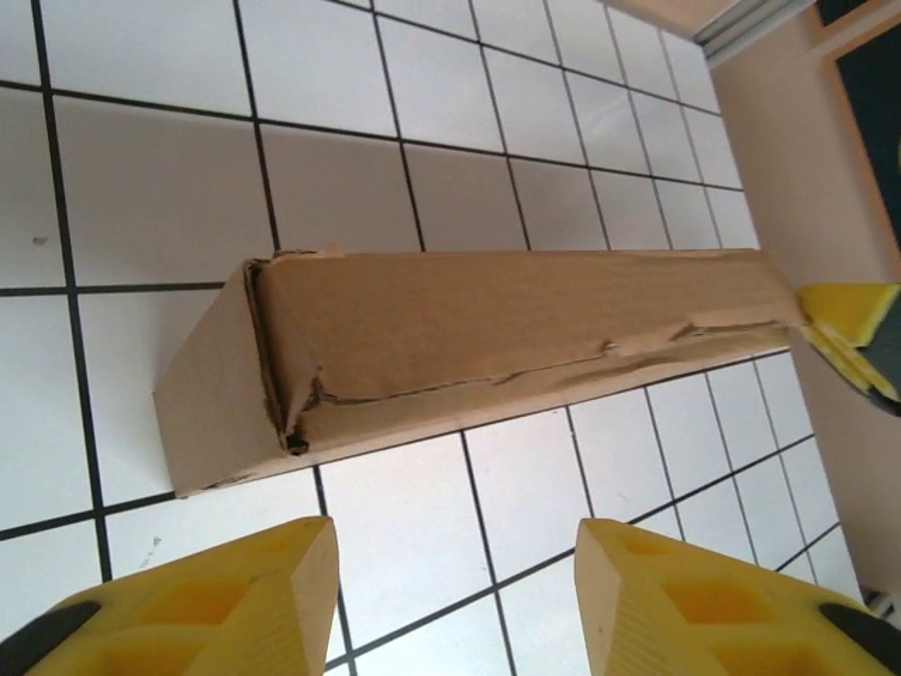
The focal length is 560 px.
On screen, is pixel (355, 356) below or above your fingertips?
In the photo, pixel (355, 356) is above the fingertips.
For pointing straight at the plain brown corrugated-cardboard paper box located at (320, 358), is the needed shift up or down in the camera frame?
Up, in its own frame.
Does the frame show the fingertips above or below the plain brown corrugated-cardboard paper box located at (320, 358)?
The fingertips appear below the plain brown corrugated-cardboard paper box located at (320, 358) in the frame.
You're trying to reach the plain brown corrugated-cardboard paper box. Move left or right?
Pretty sure it's left.
